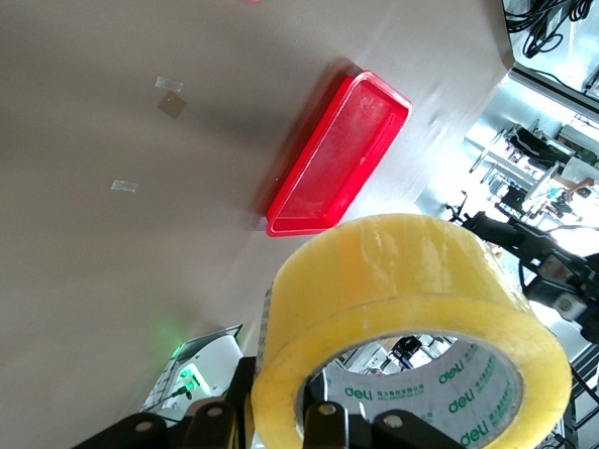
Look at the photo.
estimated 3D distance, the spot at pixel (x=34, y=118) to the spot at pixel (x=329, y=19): 38.1 cm.
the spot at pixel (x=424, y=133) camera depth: 104.6 cm.
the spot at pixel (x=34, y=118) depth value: 35.2 cm.
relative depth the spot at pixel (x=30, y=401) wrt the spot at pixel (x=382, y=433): 49.2 cm.
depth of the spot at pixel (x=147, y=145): 45.5 cm.
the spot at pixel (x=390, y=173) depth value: 104.9 cm.
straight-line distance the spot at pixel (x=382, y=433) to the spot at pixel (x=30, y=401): 68.9 cm.
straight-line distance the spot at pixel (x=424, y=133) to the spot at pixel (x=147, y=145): 79.6 cm.
